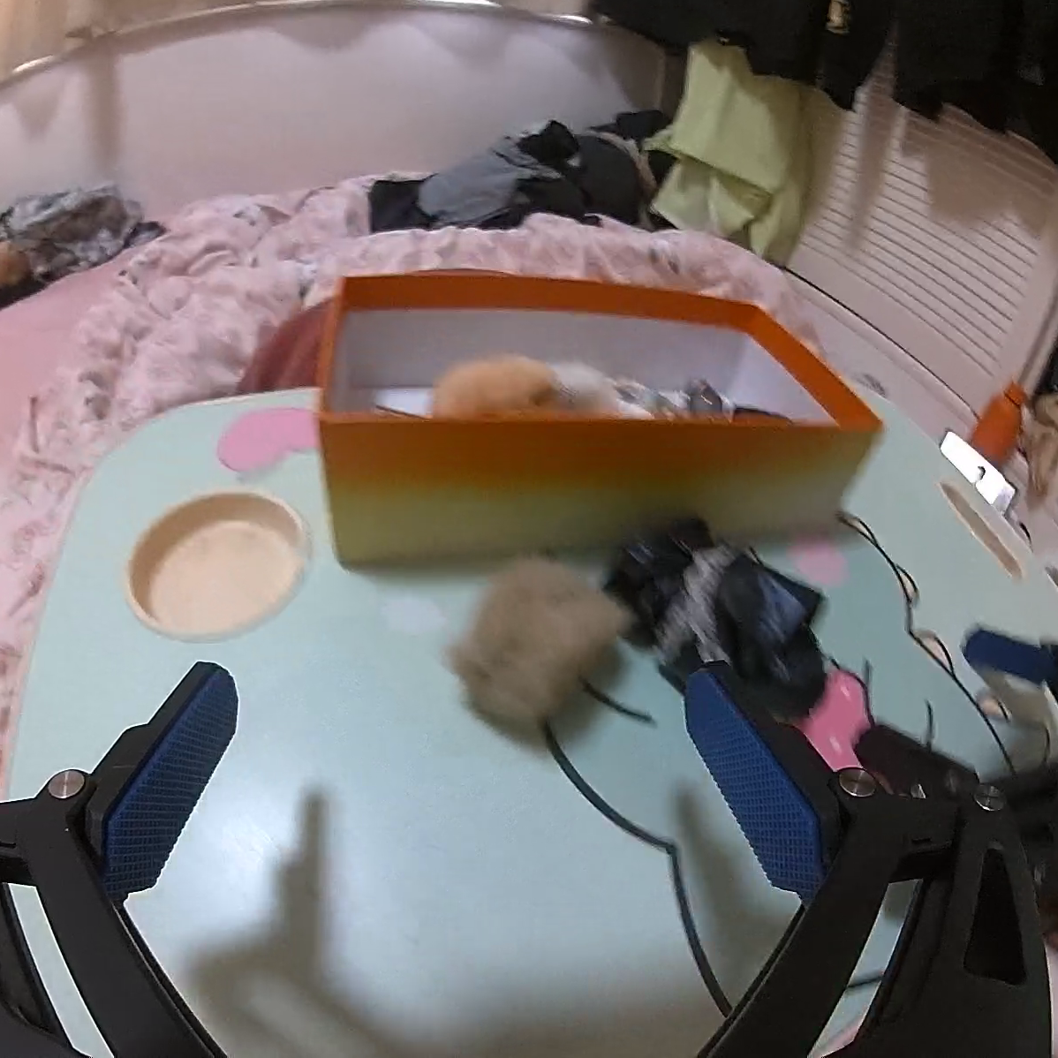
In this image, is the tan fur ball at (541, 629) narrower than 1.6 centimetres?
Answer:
No
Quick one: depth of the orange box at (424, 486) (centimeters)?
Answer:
17.3 centimetres
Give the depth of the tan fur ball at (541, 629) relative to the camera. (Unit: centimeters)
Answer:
13.4 centimetres
